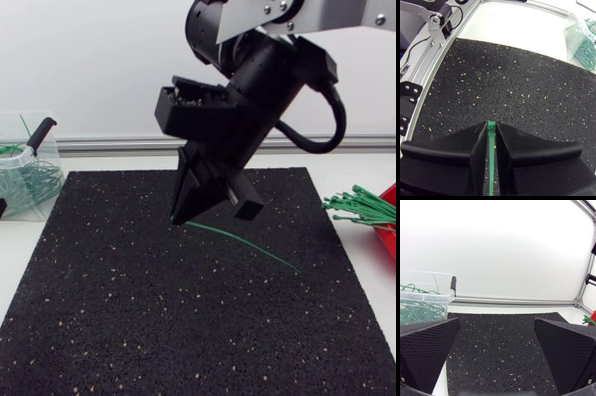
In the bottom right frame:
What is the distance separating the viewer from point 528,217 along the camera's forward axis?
50.6cm

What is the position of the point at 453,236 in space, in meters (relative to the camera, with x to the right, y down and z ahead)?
(-0.193, -0.262, 0.457)

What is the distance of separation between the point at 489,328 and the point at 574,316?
60.5cm

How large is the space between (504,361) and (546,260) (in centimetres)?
58.0

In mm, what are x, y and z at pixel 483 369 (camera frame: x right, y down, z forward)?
(-38, 188, 283)

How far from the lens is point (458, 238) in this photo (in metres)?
0.47

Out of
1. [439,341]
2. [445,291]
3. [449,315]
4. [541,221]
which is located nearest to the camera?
[439,341]

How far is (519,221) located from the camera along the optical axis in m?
0.51

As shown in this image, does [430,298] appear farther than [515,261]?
No

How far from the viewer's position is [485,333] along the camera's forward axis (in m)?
0.42

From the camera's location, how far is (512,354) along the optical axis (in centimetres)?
35.3

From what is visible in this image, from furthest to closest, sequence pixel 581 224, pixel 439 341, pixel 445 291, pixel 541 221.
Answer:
pixel 581 224 > pixel 541 221 > pixel 445 291 > pixel 439 341

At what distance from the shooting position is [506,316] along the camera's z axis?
55.5cm

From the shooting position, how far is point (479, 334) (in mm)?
406

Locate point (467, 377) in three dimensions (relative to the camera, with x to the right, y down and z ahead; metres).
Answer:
(-0.072, 0.194, 0.250)

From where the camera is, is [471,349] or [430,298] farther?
[471,349]

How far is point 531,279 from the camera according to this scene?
0.68 metres

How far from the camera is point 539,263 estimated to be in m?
0.65

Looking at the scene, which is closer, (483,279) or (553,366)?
(553,366)

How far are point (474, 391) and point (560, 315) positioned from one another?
0.61 m

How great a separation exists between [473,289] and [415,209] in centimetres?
49.2

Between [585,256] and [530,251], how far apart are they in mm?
530

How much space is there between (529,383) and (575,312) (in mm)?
704
